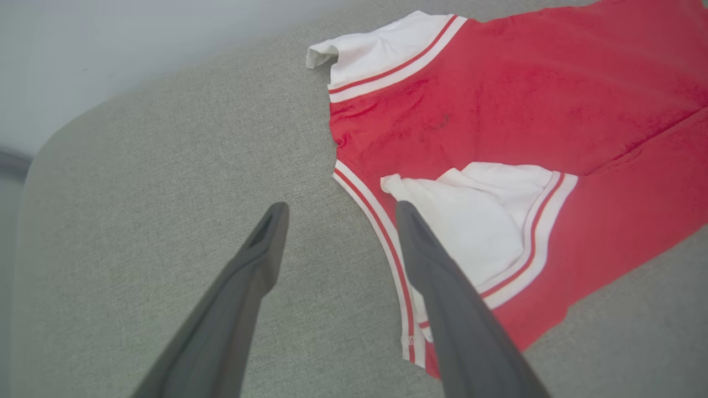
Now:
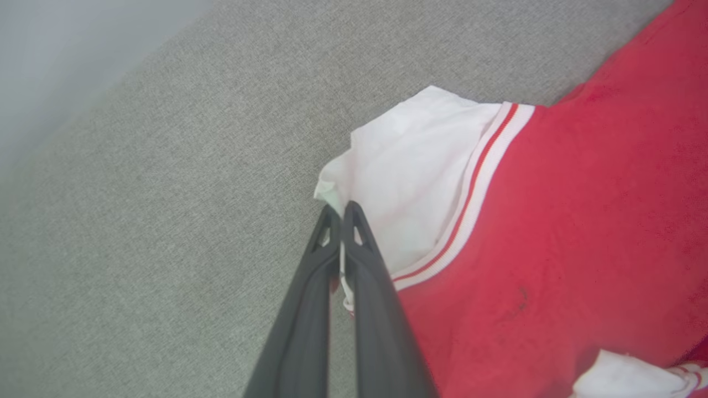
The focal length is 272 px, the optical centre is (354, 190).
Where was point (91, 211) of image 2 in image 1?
[219, 101]
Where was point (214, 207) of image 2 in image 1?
[307, 111]
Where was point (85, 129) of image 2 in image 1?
[230, 56]
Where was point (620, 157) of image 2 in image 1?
[614, 134]
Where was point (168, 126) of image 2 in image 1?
[289, 62]
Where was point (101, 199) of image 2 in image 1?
[228, 95]
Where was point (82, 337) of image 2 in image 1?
[180, 176]
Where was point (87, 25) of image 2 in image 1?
[237, 12]
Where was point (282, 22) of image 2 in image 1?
[382, 20]
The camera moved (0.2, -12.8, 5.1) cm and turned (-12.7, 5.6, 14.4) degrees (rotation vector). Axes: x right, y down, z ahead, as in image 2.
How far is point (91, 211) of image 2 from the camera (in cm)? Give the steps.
Match in image 1: (219, 101)
Lens distortion: too large to triangulate
Estimated depth ≈ 19.6 cm
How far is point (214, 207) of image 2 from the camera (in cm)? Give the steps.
Match in image 1: (307, 111)
Lens distortion: small
With the camera's turn undone = (307, 111) rotated by (12.7, -5.6, -14.4) degrees = (245, 57)
Shift in y = 57 - 207 = -150 px
Pixels from centre = 57 - 190 = -133 px
Depth = (focal length * move down - pixels from centre * move ahead) / shift = (272 * (-12.8) - (-133) * 5.1) / (-150) = (-3481.6 - (-678.3)) / (-150) = -2803.3 / (-150) = 18.7 cm
